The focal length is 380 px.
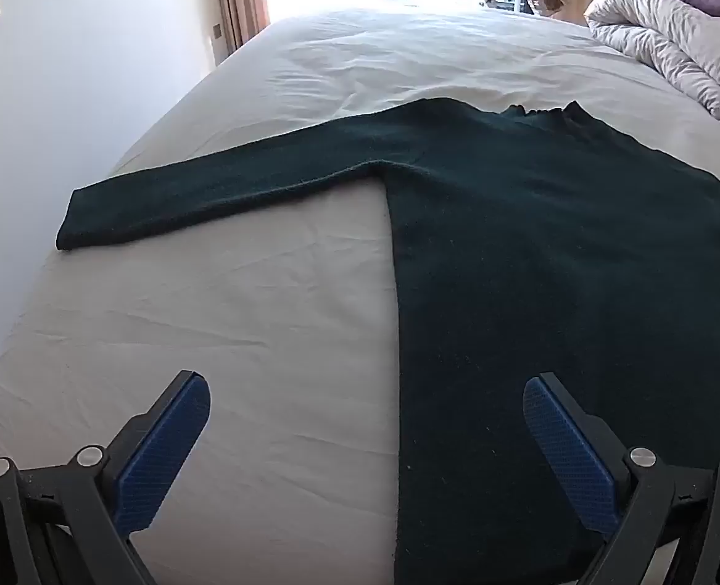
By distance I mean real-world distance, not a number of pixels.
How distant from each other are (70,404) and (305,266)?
9.45 inches

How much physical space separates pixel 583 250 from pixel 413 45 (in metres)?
0.681

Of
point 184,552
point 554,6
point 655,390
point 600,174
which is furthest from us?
point 554,6

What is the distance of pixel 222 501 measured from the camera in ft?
0.671

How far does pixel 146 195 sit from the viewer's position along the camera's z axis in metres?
0.393

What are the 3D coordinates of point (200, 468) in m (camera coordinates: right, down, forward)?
(-0.105, 0.117, 0.217)

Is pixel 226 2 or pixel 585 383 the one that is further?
pixel 226 2

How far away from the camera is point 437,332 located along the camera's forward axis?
26.7 centimetres

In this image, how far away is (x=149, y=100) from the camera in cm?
135.0

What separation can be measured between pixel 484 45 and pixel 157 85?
1.421 metres

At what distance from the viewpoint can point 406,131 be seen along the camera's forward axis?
43.8 cm

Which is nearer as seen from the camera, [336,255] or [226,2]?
[336,255]

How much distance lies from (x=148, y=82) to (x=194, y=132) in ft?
4.188

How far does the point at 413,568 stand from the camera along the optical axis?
0.558 feet

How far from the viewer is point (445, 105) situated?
1.508ft

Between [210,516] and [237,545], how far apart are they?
2.6 cm

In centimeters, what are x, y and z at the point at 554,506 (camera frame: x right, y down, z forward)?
(11.6, 13.2, 18.3)

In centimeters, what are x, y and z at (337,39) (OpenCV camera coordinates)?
(-5.7, -60.6, 77.6)

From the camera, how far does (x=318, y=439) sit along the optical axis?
0.232 m

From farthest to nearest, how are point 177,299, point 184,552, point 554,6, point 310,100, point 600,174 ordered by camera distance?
point 554,6 > point 310,100 > point 600,174 > point 177,299 > point 184,552

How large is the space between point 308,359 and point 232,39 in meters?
2.390

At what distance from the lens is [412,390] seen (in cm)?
24.2

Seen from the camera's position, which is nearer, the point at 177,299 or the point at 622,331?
the point at 622,331
